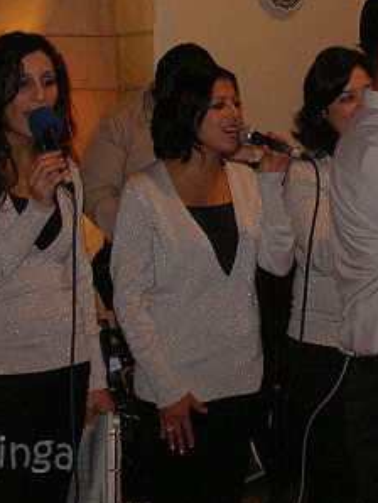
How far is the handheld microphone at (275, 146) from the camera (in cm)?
485.0
